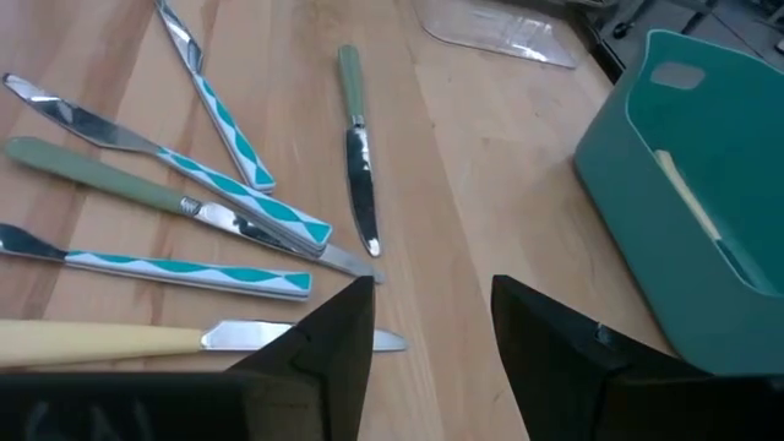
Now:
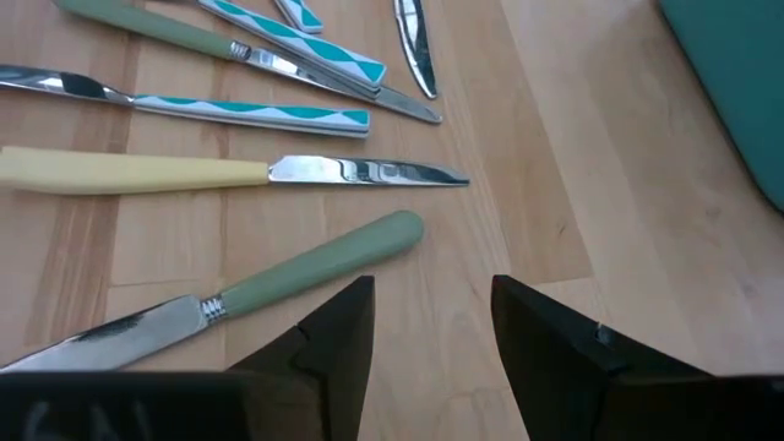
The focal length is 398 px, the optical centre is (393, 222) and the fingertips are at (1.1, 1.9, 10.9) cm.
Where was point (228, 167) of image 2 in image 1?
[159, 335]
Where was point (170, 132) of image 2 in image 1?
[100, 292]
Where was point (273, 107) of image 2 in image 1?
[215, 268]
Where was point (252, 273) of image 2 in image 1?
out of view
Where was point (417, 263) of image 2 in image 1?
out of view
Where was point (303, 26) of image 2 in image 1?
[255, 184]
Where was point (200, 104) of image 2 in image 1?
[138, 263]
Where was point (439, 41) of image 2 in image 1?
[385, 201]
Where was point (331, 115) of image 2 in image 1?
[272, 279]
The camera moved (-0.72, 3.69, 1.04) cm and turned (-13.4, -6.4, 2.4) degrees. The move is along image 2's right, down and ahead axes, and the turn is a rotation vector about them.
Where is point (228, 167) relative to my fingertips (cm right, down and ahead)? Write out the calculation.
Match in image 1: (159, 335)
Lens distortion: small
Corrected for the turn = (159, 335) rotated by (13.4, 6.4, -2.4) degrees = (225, 243)
Parallax in y = 243 − 167 = 76 px
Pixels from centre = 243 − 222 = 21 px
Depth = (focal length × move down − pixels from centre × move ahead) ÷ parallax = (398 × 3.69 − 21 × 1.04) ÷ 76 = (1468.62 − 21.84) ÷ 76 = 1446.78 ÷ 76 = 19.0 cm
Right of the camera = (x − centre x) × depth ÷ focal length = (228 − 393) × 19.0 ÷ 398 = -7.9 cm
Down from the camera = (y − centre y) × depth ÷ focal length = (167 − 222) × 19.0 ÷ 398 = -2.6 cm
From the fingertips = (right, down, depth) − fingertips = (-7.9, -2.6, 19.0) − (1.1, 1.9, 10.9) = (-9.0, -4.5, 8.1) cm
Between the fingers? no
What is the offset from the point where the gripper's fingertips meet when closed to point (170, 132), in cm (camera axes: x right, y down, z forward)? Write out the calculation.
Match in image 1: (100, 292)
Lens distortion: small
Corrected for the turn = (100, 292) rotated by (13.4, 6.4, -2.4) degrees = (168, 207)
Parallax in y = 207 − 132 = 75 px
Pixels from centre = 207 − 222 = -15 px
Depth = (focal length × move down − pixels from centre × move ahead) ÷ parallax = (398 × 3.69 − (-15) × 1.04) ÷ 75 = (1468.62 − (-15.6)) ÷ 75 = 1484.22 ÷ 75 = 19.8 cm
Right of the camera = (x − centre x) × depth ÷ focal length = (170 − 393) × 19.8 ÷ 398 = -11.1 cm
Down from the camera = (y − centre y) × depth ÷ focal length = (132 − 222) × 19.8 ÷ 398 = -4.5 cm
From the fingertips = (right, down, depth) − fingertips = (-11.1, -4.5, 19.8) − (1.1, 1.9, 10.9) = (-12.2, -6.4, 8.9) cm
Between the fingers? no
